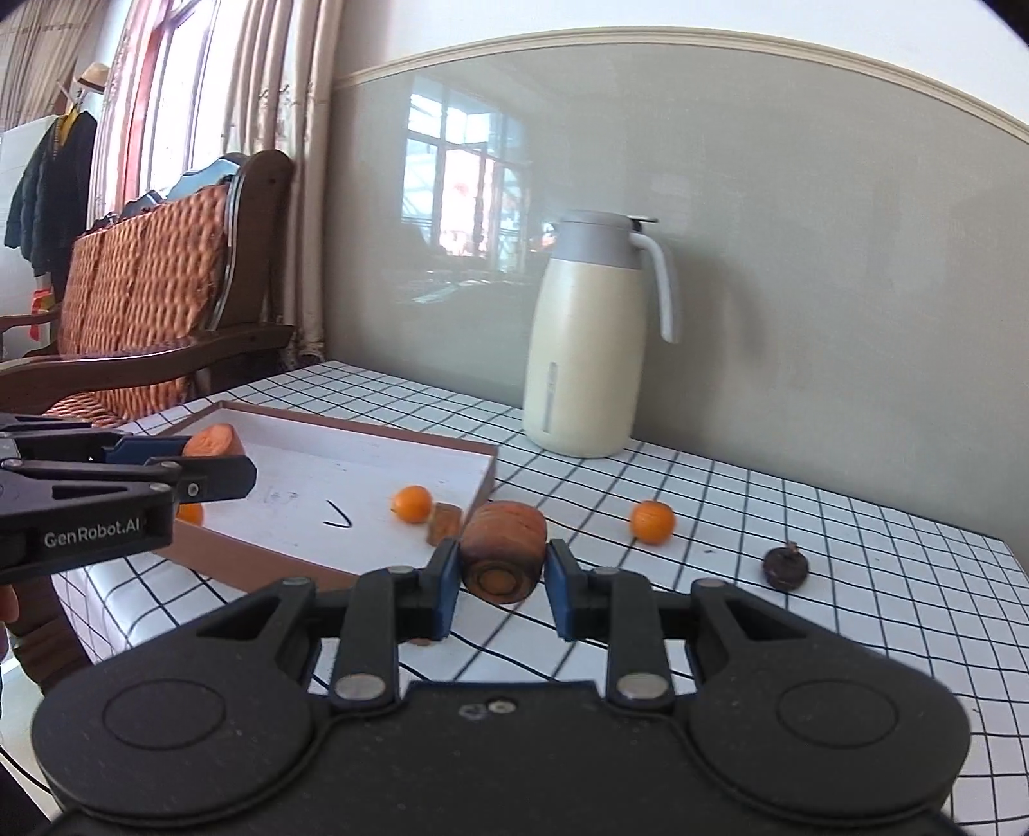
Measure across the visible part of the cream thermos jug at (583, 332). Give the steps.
Real size ≈ 13.0 cm
Edges: (533, 320), (645, 348)
Size in the image = √((645 − 533)² + (348 − 320)²) = 115 px
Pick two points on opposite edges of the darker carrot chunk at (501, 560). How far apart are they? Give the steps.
Real size ≈ 3.2 cm
Edges: (496, 605), (508, 501)
Size in the image = √((508 − 496)² + (605 − 501)²) = 105 px
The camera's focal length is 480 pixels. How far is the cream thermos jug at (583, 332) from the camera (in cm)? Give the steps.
Depth = focal length × real size / size in the image = 480 × 13.0 / 115 = 54.3 cm
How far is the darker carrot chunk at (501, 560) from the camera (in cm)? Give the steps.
Depth = focal length × real size / size in the image = 480 × 3.2 / 105 = 14.6 cm
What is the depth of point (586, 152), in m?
0.56
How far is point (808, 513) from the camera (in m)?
0.45
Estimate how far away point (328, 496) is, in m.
0.42
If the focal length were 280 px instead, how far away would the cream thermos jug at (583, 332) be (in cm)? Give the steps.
Depth = focal length × real size / size in the image = 280 × 13.0 / 115 = 31.7 cm
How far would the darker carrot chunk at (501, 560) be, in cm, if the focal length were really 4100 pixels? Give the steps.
Depth = focal length × real size / size in the image = 4100 × 3.2 / 105 = 125.0 cm
